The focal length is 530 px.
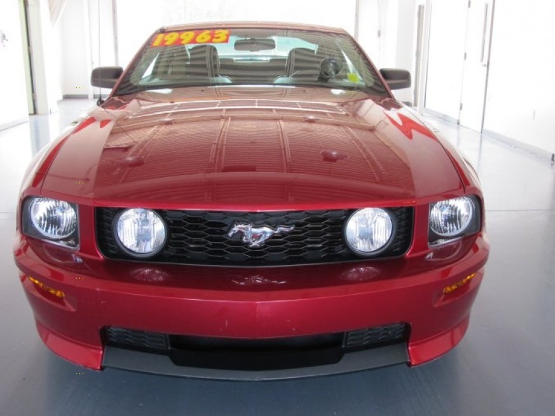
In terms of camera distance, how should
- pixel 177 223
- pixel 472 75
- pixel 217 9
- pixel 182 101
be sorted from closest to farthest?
pixel 177 223, pixel 182 101, pixel 472 75, pixel 217 9

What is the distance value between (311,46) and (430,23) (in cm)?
776

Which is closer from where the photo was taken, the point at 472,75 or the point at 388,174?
the point at 388,174

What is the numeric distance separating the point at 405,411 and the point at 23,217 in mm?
1290

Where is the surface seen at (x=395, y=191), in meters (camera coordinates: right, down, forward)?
(0.31, -0.04, 1.40)

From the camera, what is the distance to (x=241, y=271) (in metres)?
1.40

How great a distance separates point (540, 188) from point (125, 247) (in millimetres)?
4056

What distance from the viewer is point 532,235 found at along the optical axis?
3252 mm

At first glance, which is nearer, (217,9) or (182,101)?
(182,101)

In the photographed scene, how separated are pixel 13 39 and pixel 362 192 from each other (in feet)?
26.4

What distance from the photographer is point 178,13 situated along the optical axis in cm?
1222

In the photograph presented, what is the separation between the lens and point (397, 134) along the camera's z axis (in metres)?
1.75

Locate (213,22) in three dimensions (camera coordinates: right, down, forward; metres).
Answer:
(-0.34, -1.00, 2.81)

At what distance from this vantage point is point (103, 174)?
4.75 ft

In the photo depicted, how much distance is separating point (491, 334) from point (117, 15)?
1133 centimetres

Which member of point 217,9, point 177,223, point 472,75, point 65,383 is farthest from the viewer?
point 217,9

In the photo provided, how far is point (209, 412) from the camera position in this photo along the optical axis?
161 cm

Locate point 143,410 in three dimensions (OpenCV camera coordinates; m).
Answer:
(-0.41, 0.62, 1.61)

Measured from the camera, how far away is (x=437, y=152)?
1.66 meters

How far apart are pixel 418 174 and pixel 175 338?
81cm

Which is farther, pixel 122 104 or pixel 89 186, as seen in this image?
pixel 122 104

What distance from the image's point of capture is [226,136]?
1628 mm

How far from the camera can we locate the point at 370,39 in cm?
1218
